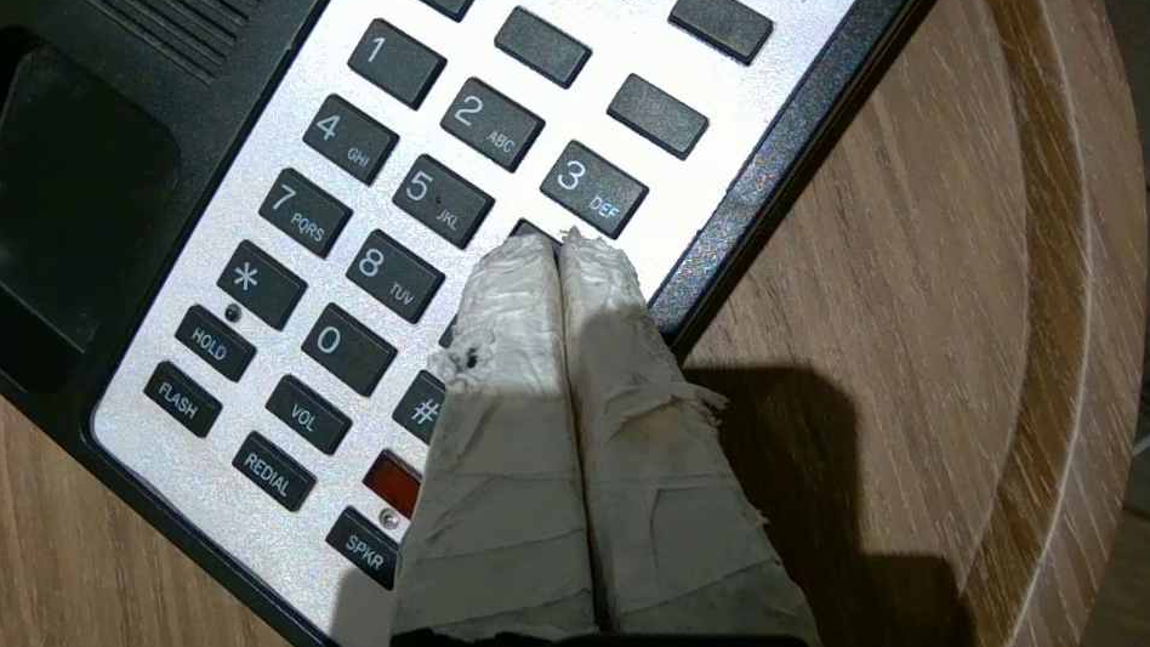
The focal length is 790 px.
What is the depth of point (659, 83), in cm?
12.0
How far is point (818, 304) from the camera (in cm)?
15.5
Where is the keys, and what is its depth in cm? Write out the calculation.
Position in the image: (436, 197)
Edge pixels: (406, 177), (479, 225)
Size in the image = √((479 - 406)² + (225 - 177)²) = 87 px
Physical size ≈ 1.4 cm
Depth = focal length × physical size / size in the image = 790 × 1.4 / 87 = 12.7 cm
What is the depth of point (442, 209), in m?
0.127
